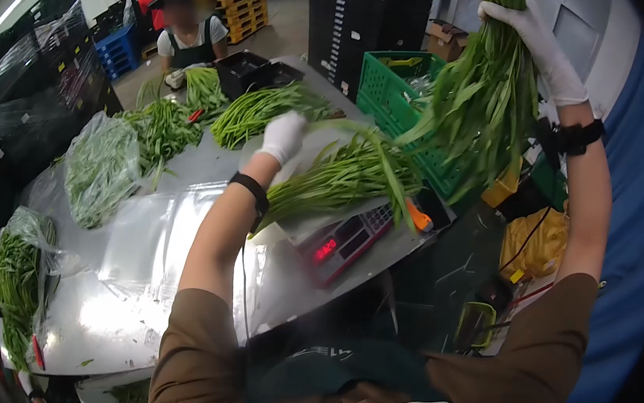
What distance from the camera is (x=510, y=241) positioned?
4.577 ft

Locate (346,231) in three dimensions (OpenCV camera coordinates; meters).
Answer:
(0.055, 0.066, 0.537)

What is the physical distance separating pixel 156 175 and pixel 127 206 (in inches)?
5.93

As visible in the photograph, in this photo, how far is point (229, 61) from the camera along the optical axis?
0.80 meters

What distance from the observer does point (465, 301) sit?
1310 millimetres

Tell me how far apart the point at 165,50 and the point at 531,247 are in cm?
258.7

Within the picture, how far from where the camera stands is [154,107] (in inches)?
30.42

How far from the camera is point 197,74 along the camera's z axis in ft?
2.83

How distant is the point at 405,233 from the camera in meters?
0.59

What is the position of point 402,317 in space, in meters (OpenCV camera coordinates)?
(0.460, 0.663, 1.212)

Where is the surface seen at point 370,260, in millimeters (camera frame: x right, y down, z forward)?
(116, 141, 555)

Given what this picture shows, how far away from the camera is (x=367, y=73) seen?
2.792ft

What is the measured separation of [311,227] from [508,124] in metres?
0.40

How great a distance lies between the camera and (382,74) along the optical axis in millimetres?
774

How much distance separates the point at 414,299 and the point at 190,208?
1.29 metres

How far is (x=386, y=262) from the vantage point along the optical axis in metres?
0.56

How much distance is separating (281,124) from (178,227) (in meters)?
0.40

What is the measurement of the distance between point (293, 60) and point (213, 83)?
386 millimetres
